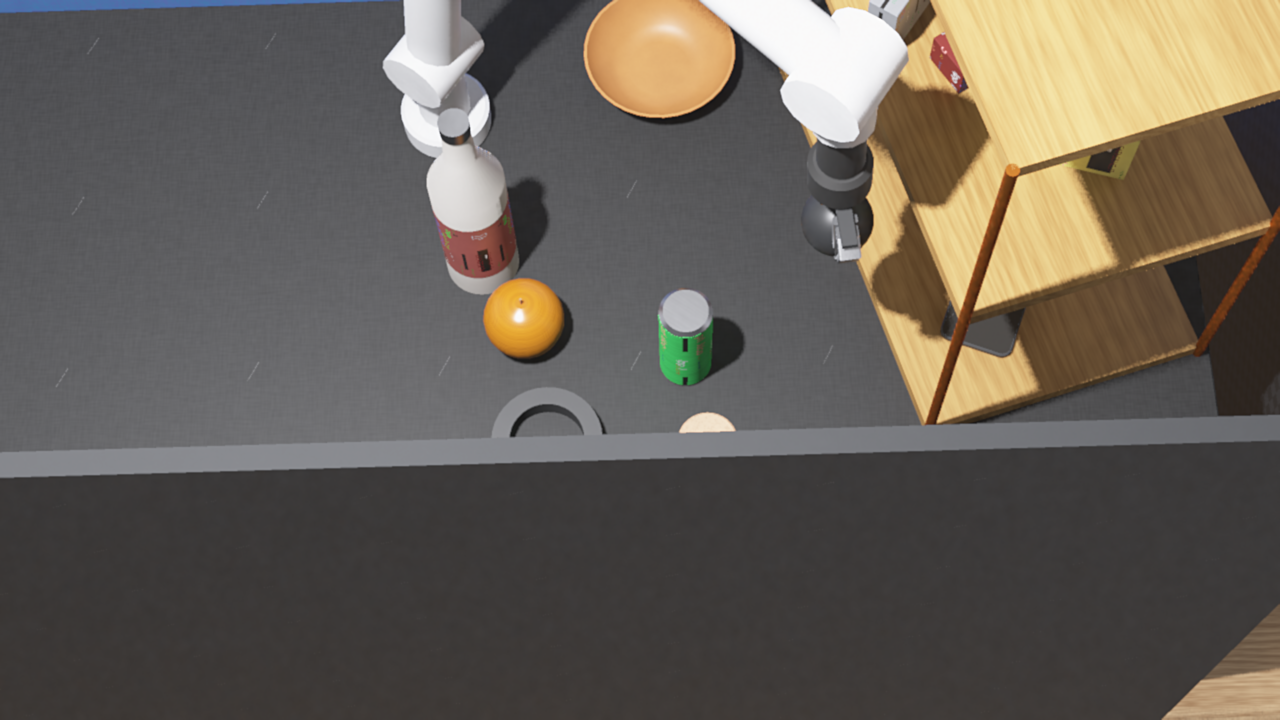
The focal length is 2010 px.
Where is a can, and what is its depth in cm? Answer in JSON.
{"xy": [685, 336], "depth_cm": 195.4}
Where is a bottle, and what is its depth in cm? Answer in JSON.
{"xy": [471, 209], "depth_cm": 194.3}
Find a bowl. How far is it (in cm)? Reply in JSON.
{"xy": [658, 55], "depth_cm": 222.1}
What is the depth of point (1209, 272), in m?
2.497
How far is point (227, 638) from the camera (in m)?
1.928
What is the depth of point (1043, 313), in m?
2.081
